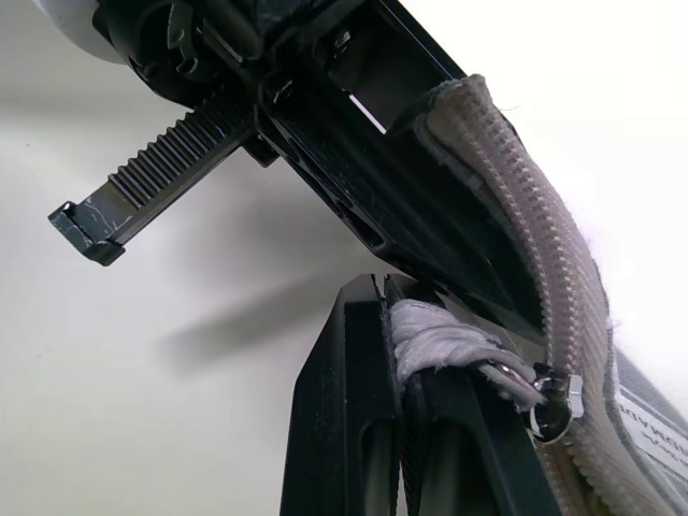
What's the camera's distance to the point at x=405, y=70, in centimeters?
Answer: That's 9.1 centimeters.
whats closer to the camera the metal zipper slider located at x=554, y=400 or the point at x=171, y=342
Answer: Pretty sure it's the metal zipper slider located at x=554, y=400.
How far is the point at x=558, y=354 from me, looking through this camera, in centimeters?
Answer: Looks like 6.8 centimeters.
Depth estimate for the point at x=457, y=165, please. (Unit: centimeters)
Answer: About 7.7 centimeters.
